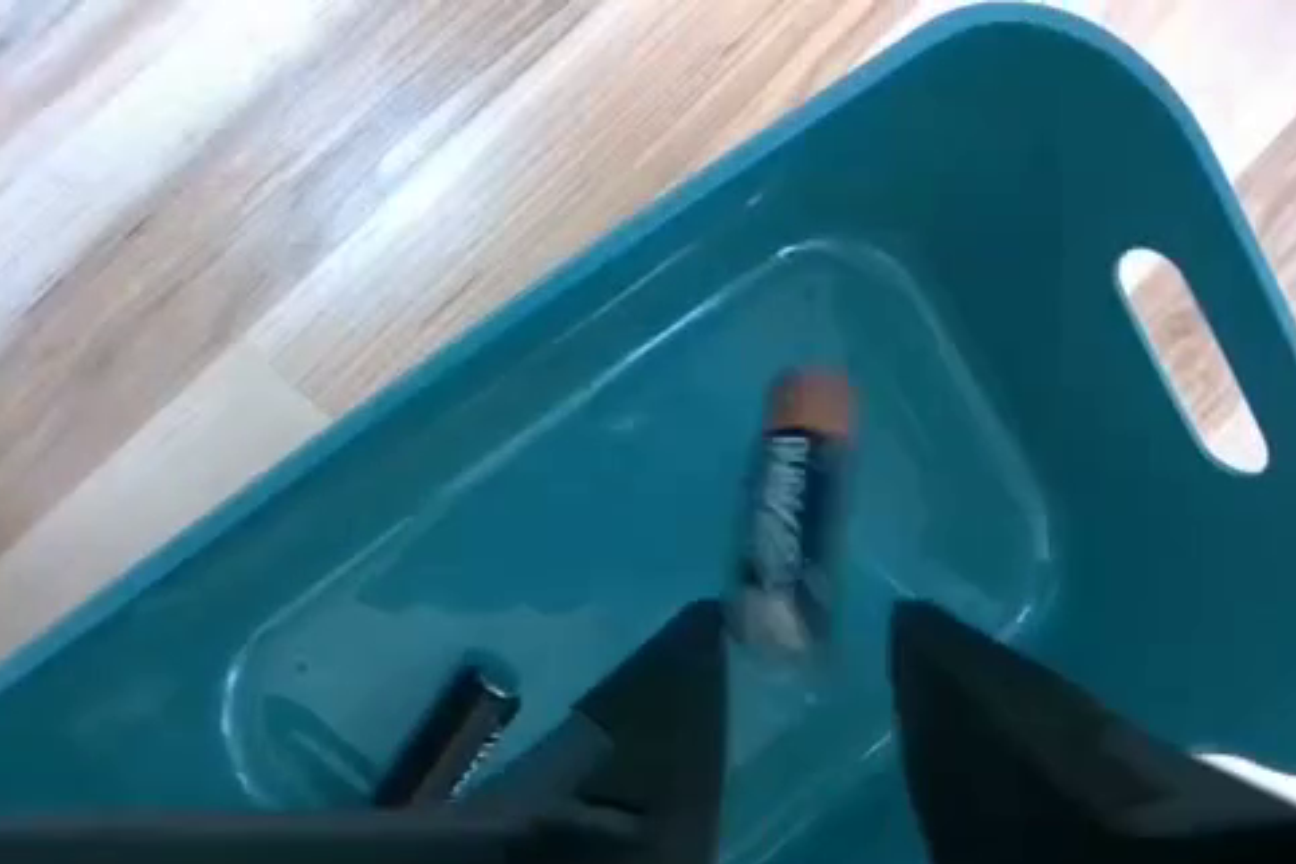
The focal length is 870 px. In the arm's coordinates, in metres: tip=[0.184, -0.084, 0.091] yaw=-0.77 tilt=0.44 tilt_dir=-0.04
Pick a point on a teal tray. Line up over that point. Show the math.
Teal tray: at (500, 519)
Going straight down, the gripper lands at: (635, 553)
Offset right in the picture ≈ -0.030 m
Offset up in the picture ≈ 0.008 m
Picture right, in the arm's axes = (cos(yaw), sin(yaw)) = (cos(-0.77), sin(-0.77)) = (0.718, -0.696)
Picture up, in the arm's axes = (-sin(yaw), cos(yaw)) = (0.696, 0.718)
Move = offset right × picture right + offset up × picture up = -0.030 × (0.718, -0.696) + 0.008 × (0.696, 0.718) = (-0.016, 0.027) m
Goal = tip + move = (0.184, -0.084) + (-0.016, 0.027) = (0.168, -0.057) m
Distance to move = √((-0.016)² + 0.027²) = 0.031 m
Lined up to begin with (within 0.02 m)? 0.031 ≥ 0.02, so no
